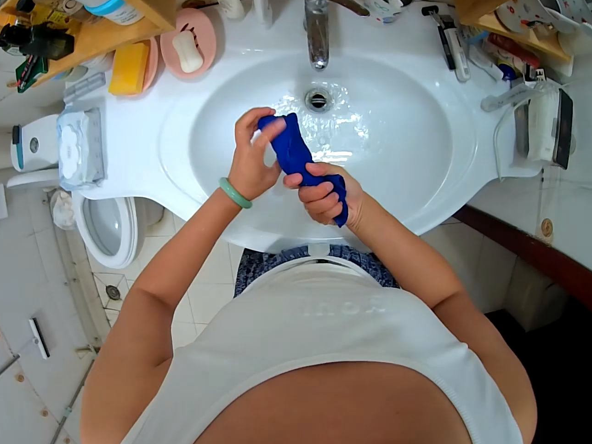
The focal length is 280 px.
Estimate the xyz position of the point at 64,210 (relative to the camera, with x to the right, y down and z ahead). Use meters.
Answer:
(-1.292, -0.060, 1.205)

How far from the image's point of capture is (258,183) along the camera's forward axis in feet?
1.371

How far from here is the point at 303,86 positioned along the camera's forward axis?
0.621m

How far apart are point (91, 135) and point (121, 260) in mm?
845

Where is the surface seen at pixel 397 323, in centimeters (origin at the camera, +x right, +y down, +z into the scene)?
(9.8, 9.4, 24.4)

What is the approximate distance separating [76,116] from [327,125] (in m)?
0.571

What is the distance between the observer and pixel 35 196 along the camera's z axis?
1.120 meters

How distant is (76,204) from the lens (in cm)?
107.8

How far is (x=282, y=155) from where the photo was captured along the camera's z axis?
37.8cm

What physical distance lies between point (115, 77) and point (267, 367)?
0.562 m

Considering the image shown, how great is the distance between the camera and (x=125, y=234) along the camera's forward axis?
107.7 cm

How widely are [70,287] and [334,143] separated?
178.3 centimetres

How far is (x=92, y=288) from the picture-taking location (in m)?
1.560

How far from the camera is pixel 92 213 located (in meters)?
1.125

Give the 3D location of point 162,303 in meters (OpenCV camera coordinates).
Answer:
(-0.190, 0.120, 0.365)

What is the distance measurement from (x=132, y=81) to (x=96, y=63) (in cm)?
10.8

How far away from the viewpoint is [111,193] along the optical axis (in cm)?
55.2

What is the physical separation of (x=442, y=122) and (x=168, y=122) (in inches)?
22.84
